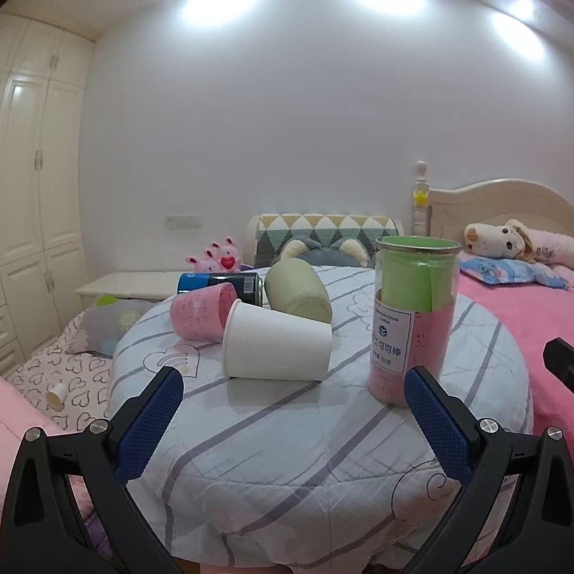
If the robot picked up the tall jar, would it need to carry it left or right to reach the white paper cup at <264, 343>?
Left.
Considering the gripper fingers open to 10 cm, is the white paper cup at <264, 343> too wide to fit between them? (Y/N)
N.
If the pink cup at <200, 311> were picked up and set down at the tall jar, which way would it have moved across the image: left or right?
Right.
